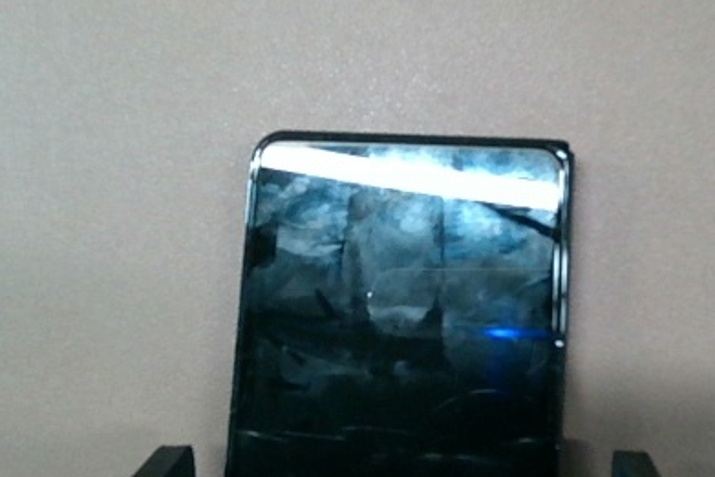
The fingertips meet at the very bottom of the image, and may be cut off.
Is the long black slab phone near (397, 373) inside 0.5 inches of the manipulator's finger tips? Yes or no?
no

